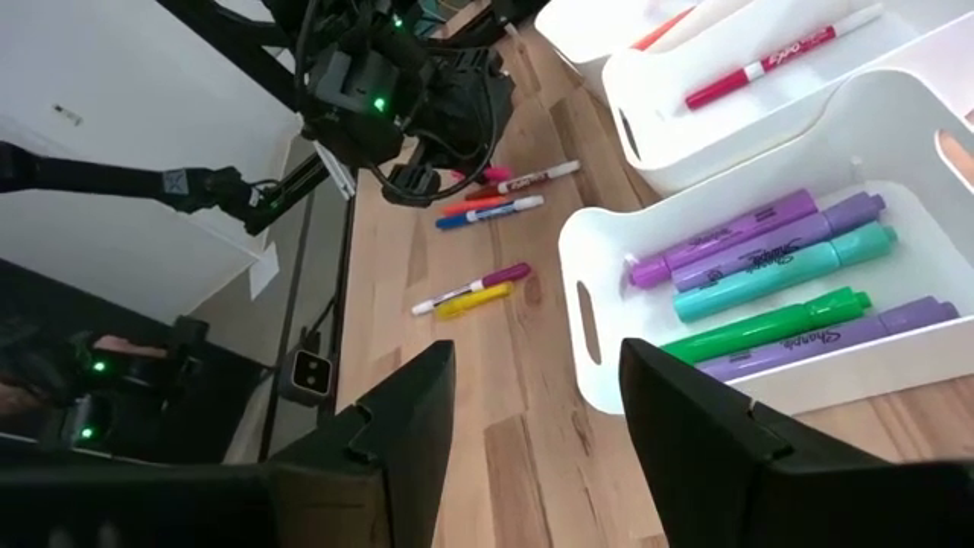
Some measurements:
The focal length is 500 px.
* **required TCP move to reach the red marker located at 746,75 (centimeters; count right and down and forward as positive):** (18.0, -6.6, 31.0)
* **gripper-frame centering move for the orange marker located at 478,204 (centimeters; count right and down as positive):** (-3.0, 5.8)
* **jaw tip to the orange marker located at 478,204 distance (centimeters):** 41.6
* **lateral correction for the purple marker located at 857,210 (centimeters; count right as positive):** 19.0
